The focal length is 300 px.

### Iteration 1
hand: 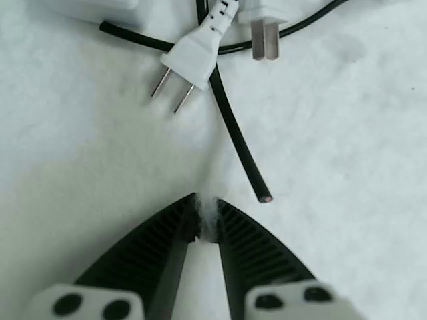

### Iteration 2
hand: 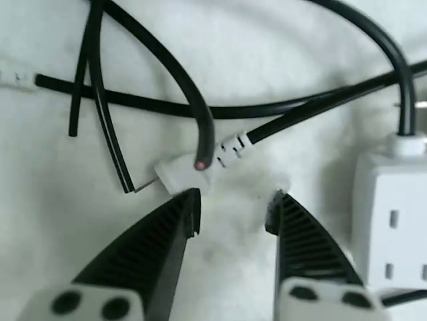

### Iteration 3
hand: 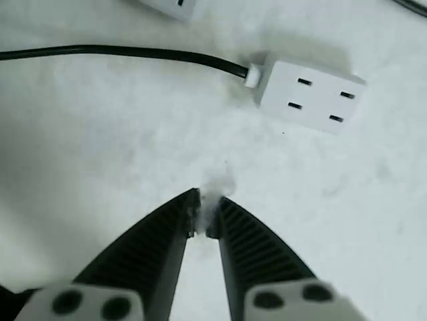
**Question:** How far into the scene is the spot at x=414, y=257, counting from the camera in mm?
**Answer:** about 210 mm

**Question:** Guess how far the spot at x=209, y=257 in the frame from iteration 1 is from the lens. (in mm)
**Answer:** about 132 mm

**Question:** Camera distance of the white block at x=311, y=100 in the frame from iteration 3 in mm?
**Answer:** about 145 mm

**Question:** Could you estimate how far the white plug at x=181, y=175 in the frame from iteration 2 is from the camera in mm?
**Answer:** about 129 mm

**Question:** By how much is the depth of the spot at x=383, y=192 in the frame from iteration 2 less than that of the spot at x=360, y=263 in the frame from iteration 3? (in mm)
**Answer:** 113 mm

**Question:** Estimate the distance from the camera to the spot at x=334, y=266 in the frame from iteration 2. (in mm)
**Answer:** about 88 mm

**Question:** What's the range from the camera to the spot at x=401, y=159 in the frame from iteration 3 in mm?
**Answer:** about 179 mm

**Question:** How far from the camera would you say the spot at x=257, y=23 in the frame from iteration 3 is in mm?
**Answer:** about 149 mm

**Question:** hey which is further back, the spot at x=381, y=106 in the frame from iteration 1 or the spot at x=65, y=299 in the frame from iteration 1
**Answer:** the spot at x=381, y=106 in the frame from iteration 1

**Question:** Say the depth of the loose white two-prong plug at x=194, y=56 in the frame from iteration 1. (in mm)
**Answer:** about 134 mm

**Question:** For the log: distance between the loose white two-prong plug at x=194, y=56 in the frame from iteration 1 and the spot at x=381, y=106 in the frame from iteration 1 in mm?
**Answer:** about 88 mm

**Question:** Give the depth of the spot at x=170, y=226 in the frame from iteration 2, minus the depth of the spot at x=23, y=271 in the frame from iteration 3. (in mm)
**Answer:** -114 mm

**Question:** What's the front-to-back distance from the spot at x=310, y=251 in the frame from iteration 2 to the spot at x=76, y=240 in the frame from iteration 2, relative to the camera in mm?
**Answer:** about 52 mm

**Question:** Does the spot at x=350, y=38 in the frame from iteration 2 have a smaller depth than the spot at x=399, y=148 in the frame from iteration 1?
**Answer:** yes

